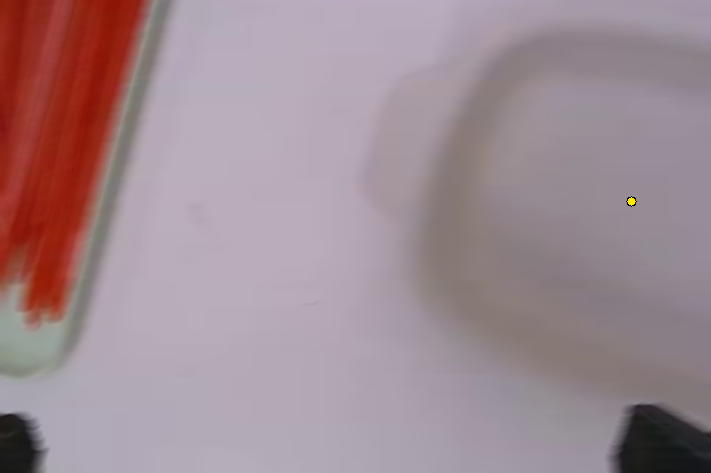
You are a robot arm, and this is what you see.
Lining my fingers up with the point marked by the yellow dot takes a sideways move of 0.129m to the right.
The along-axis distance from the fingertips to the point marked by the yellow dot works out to 0.165m.
